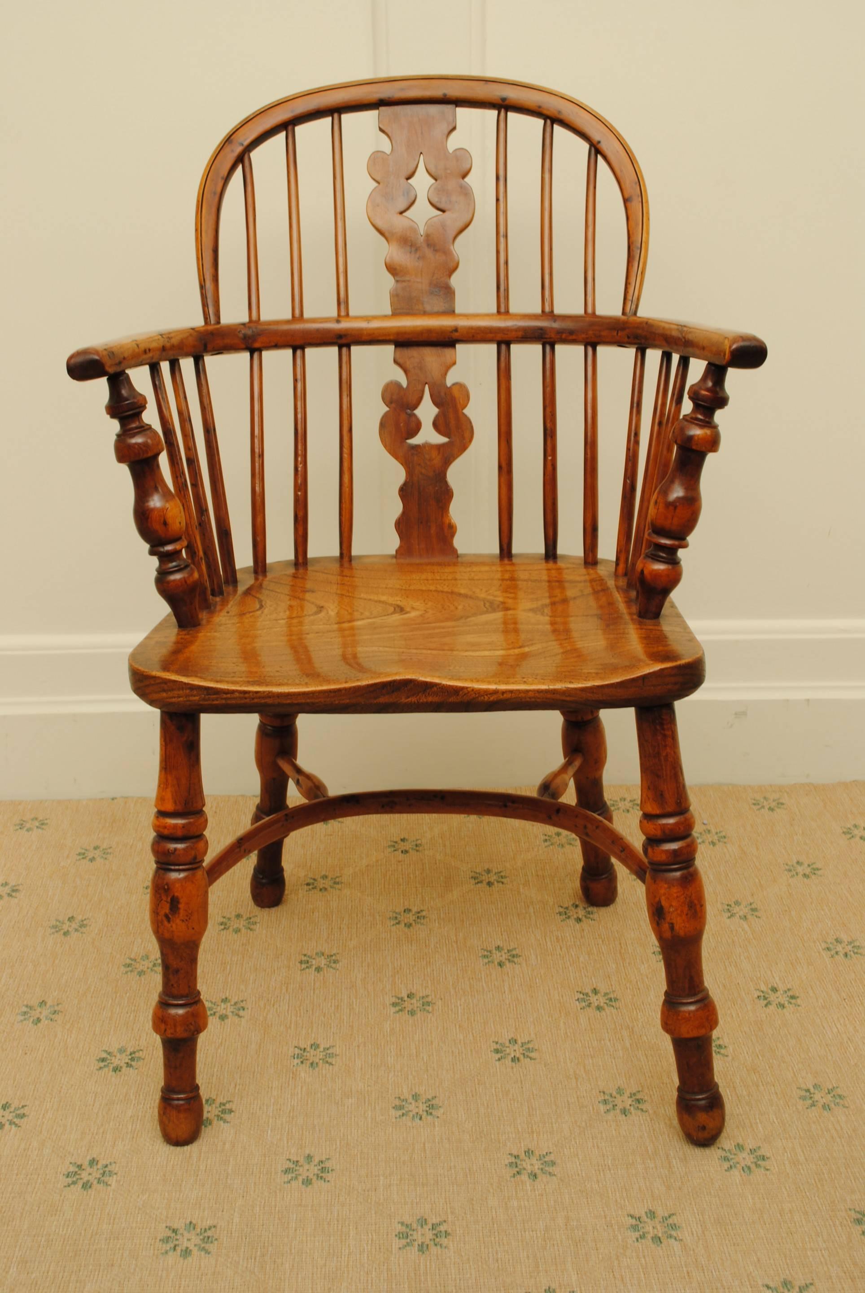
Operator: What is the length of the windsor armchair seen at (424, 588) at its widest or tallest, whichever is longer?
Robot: 87 cm
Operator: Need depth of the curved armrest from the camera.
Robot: 150 cm
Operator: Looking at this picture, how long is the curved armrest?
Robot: 60 cm
